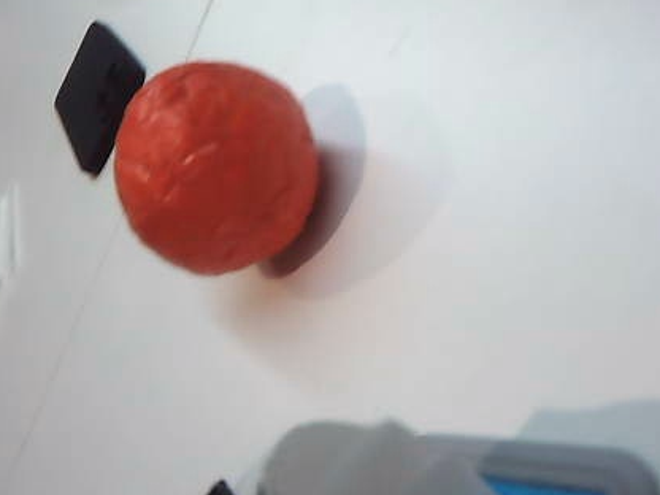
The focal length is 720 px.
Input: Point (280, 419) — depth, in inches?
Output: 9.8in
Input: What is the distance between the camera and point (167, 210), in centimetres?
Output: 23.1cm
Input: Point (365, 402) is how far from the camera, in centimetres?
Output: 22.0cm
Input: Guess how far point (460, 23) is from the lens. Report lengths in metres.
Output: 0.238m
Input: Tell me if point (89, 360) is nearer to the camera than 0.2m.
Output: no
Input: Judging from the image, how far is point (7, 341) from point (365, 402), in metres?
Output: 0.377m
